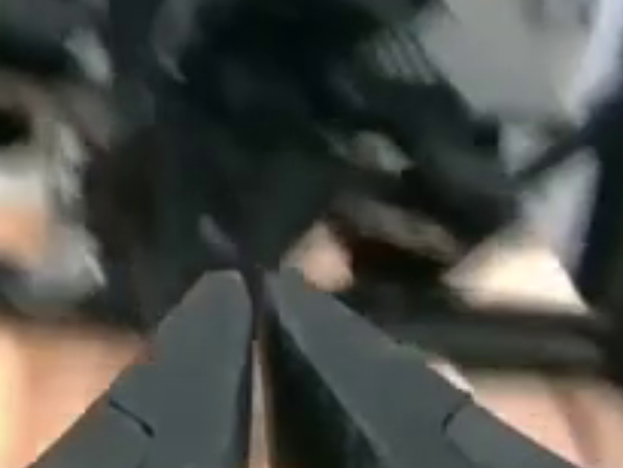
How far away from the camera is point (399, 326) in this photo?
2.480 feet

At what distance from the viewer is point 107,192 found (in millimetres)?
310

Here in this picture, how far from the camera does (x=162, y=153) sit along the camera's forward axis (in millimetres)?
299

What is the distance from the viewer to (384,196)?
0.340m

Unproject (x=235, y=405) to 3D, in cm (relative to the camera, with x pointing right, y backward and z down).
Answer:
(-0.6, -7.4, 1.3)

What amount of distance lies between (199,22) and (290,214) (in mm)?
66

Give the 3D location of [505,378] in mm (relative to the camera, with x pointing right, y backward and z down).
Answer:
(135, -742, 101)

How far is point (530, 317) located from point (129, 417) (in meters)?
0.740

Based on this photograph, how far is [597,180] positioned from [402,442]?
2.405 ft

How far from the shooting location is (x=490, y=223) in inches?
14.08

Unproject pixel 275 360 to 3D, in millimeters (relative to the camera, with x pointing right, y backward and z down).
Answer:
(-4, -93, 12)

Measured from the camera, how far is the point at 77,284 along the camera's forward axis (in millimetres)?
746

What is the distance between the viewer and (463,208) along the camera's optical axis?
35.1 centimetres

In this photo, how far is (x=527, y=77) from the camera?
1.194 m

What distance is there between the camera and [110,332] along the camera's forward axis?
0.729 m

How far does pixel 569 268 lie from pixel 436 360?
0.192m

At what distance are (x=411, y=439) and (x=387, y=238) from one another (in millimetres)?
304

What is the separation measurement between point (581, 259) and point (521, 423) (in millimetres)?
195
